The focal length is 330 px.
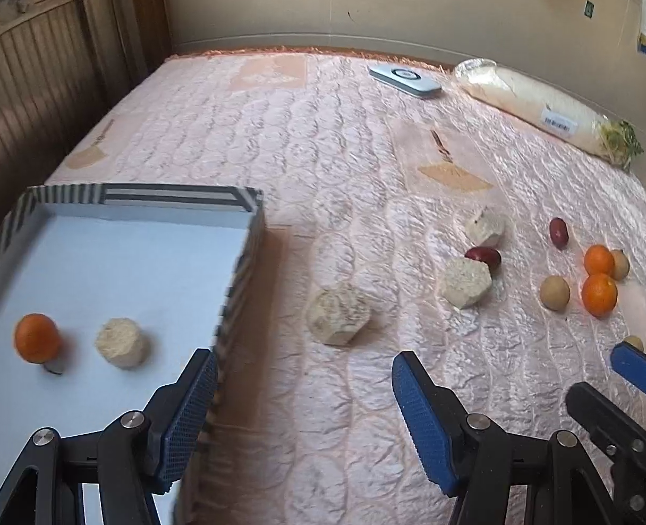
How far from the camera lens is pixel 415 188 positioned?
0.264 metres

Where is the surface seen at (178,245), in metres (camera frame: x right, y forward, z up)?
(-0.099, 0.210, 0.013)

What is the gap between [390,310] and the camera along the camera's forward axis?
0.631 ft

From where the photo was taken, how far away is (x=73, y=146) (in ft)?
1.373

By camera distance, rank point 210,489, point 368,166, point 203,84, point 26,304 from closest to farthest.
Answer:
1. point 210,489
2. point 26,304
3. point 368,166
4. point 203,84

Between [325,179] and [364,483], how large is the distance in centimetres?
21.6

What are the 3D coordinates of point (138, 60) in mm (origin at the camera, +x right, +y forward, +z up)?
(-389, 530, 447)

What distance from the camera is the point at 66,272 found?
189 millimetres

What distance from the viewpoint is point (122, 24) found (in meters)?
0.444

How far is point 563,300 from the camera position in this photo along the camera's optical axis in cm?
18.7

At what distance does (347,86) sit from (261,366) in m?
0.371

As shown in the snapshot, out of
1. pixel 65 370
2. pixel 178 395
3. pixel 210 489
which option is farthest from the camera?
pixel 65 370

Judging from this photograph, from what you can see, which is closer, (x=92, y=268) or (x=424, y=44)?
(x=92, y=268)

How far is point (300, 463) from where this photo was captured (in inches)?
5.36

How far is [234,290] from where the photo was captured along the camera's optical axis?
0.158 meters

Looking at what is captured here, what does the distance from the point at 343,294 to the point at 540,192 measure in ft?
0.860

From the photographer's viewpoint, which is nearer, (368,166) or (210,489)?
(210,489)

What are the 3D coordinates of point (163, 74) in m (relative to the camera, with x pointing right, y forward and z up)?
(-0.256, 0.430, 0.315)

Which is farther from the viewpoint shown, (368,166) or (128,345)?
(368,166)

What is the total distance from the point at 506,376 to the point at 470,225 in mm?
114

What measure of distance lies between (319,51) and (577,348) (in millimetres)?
558

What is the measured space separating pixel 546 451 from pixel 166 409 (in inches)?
4.14

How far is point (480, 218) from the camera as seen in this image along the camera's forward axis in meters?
0.222
